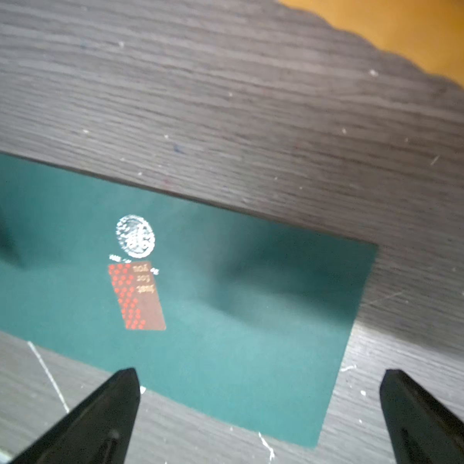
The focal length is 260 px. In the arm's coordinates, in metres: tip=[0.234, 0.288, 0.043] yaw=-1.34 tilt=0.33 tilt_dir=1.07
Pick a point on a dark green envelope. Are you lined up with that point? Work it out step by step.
Dark green envelope: at (261, 284)
Where the gripper would land: (285, 330)
Gap right in the image ≈ -0.012 m
Gap up in the image ≈ 0.021 m
Image right, in the arm's axes = (cos(yaw), sin(yaw)) = (cos(-1.34), sin(-1.34)) = (0.229, -0.973)
Image up, in the arm's axes = (-sin(yaw), cos(yaw)) = (0.973, 0.229)
Move = gap right × image right + gap up × image up = -0.012 × (0.229, -0.973) + 0.021 × (0.973, 0.229) = (0.018, 0.016) m
New position = tip + move = (0.234, 0.288) + (0.018, 0.016) = (0.252, 0.304) m
Distance to move = √(0.018² + 0.016²) = 0.024 m
Lined up (within 0.02 m)? 0.024 ≥ 0.02, so no
